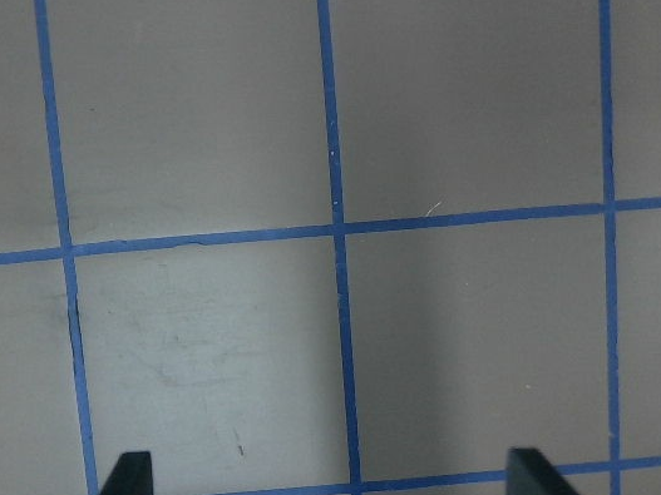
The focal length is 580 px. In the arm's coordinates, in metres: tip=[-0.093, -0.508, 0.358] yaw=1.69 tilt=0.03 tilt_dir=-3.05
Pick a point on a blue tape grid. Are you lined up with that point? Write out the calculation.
Blue tape grid: at (304, 231)
Spot straight below the gripper: (294, 288)
Offset right in the picture ~ 0.009 m
Offset up in the picture ~ 0.052 m
Picture right, in the arm's axes = (cos(yaw), sin(yaw)) = (cos(1.69), sin(1.69)) = (-0.119, 0.993)
Picture up, in the arm's axes = (-sin(yaw), cos(yaw)) = (-0.993, -0.119)
Move = offset right * picture right + offset up * picture up = 0.009 * (-0.119, 0.993) + 0.052 * (-0.993, -0.119) = (-0.053, 0.003) m
Target = tip + move = (-0.093, -0.508) + (-0.053, 0.003) = (-0.146, -0.505) m
Length of the move = sqrt((-0.053)**2 + 0.003**2) = 0.053 m
Lined up (within 0.02 m)? 0.053 >= 0.02, so no
